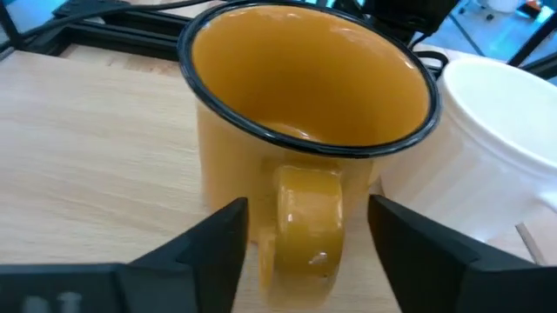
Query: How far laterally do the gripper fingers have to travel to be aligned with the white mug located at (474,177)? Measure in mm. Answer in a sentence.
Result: The lateral shift required before the jaws line up with the white mug located at (474,177) is 85 mm to the right.
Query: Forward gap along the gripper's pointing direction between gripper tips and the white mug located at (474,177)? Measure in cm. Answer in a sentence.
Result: The approach depth from the fingertips to the white mug located at (474,177) is about 3.0 cm.
